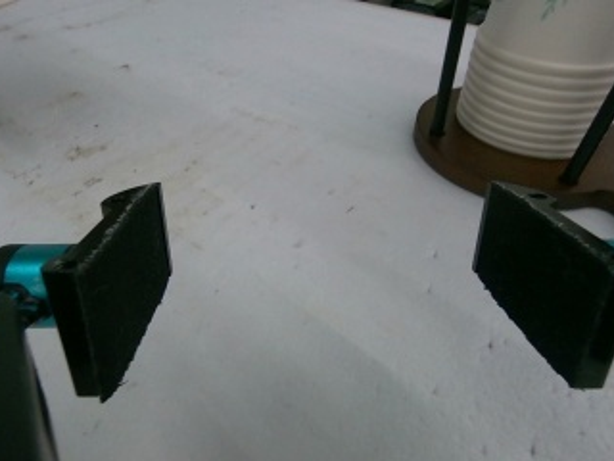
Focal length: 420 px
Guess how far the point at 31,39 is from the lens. Approximately 34.5 centimetres
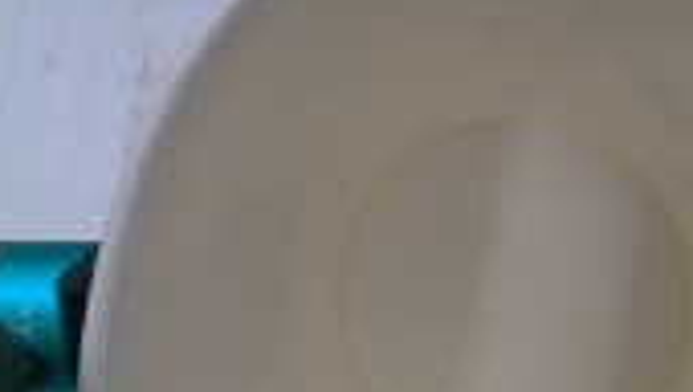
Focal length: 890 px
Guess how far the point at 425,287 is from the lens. Approximately 12.1 centimetres
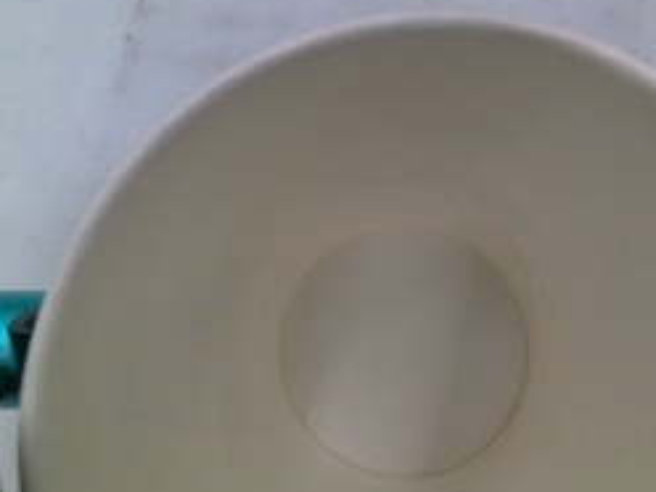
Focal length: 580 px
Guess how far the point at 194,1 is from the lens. Approximately 14.2 centimetres
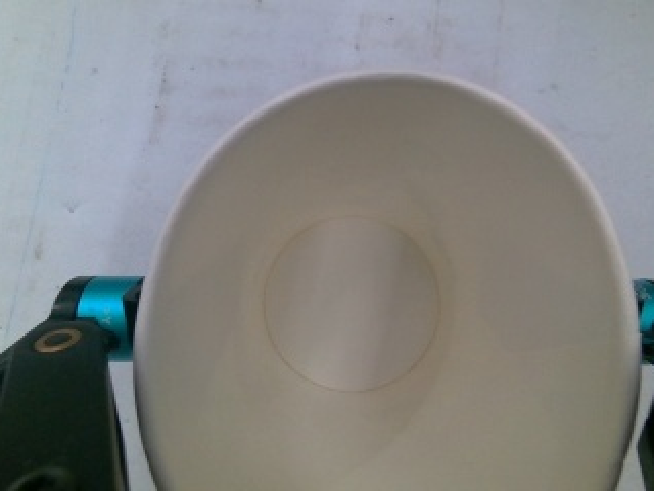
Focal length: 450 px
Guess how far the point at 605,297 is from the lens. Approximately 8.0 centimetres
